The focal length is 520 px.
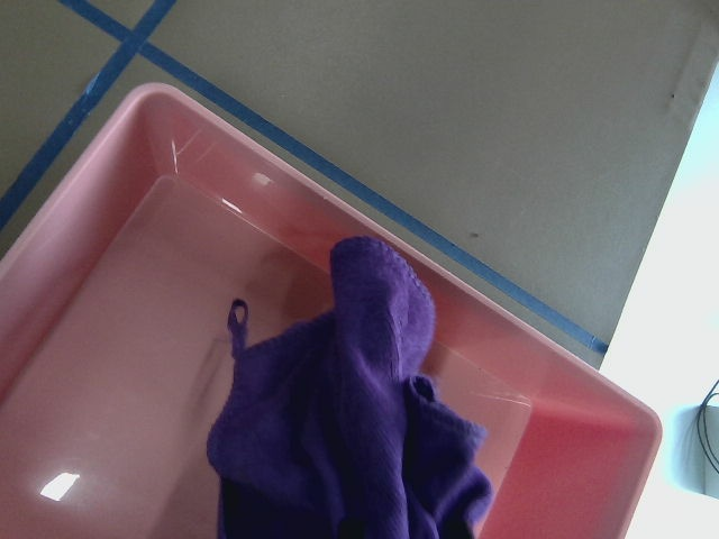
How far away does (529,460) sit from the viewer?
35.7cm

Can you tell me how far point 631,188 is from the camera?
433 millimetres

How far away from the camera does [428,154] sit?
0.379 m

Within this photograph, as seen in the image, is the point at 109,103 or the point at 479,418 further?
the point at 479,418

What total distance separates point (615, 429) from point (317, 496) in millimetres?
202

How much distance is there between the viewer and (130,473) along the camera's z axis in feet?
0.972

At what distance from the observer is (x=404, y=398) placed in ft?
0.673

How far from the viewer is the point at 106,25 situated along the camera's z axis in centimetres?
32.0

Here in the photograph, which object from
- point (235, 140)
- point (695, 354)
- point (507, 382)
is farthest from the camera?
point (695, 354)

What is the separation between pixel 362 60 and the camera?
0.371m

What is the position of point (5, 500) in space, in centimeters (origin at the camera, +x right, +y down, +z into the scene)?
(-19.1, 12.5, 27.7)

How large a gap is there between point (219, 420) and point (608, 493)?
0.220 meters

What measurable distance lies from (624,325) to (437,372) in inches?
6.71

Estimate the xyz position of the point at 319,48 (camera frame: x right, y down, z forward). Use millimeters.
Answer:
(-29, -153, 362)

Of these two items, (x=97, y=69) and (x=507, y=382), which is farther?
(x=507, y=382)

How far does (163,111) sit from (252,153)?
4.5cm

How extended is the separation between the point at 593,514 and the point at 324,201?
0.231 meters

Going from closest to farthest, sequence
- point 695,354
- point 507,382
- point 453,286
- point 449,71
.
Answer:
point 453,286 < point 507,382 < point 449,71 < point 695,354

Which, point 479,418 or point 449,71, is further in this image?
point 449,71

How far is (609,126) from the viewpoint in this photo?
432 millimetres

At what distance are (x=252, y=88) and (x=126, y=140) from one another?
13.0cm

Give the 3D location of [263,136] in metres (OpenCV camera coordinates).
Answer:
(-0.064, -0.087, 0.343)

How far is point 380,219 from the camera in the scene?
362 millimetres
